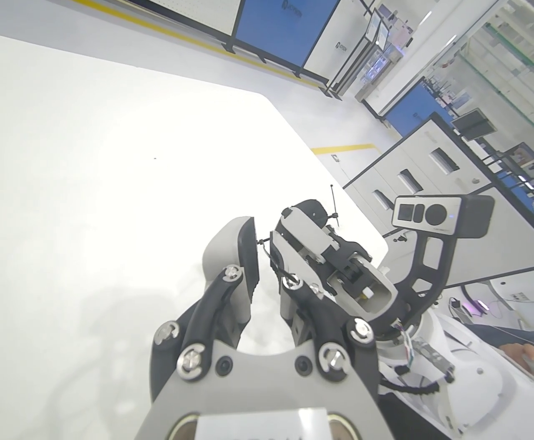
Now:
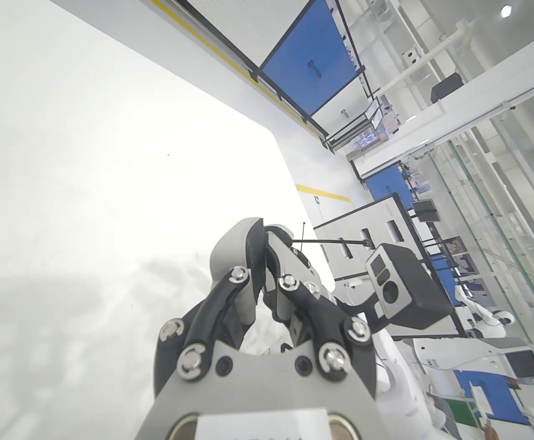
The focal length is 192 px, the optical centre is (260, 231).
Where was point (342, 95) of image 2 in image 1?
[332, 27]
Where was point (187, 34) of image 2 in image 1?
[149, 32]
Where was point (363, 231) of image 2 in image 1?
[402, 173]
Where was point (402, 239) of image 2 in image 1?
[456, 167]
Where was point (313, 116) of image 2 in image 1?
[305, 66]
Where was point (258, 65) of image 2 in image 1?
[230, 32]
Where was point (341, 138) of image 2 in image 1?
[344, 78]
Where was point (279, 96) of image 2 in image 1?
[261, 58]
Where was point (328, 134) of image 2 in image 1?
[327, 80]
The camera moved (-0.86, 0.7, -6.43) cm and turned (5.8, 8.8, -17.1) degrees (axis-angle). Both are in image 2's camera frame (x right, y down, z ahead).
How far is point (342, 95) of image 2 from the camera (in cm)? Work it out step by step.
In image 1: (332, 27)
Lens distortion: too large to triangulate
Depth ≈ 276.2 cm
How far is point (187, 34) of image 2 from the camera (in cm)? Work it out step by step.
In image 1: (149, 32)
Lens distortion: too large to triangulate
Depth ≈ 153.5 cm
